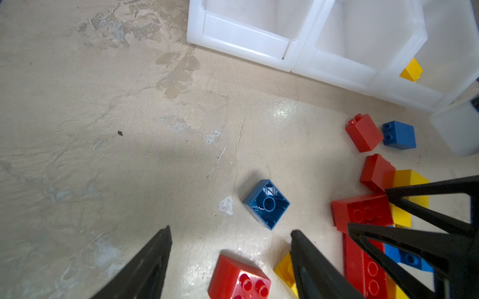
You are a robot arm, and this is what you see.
Euclidean distance to the yellow brick at [283, 270] from fingertips: 11.5 centimeters
the blue lego at [398, 132] lateral side: right
gripper advance to level with the blue lego at [398, 132]: 15.7 centimeters
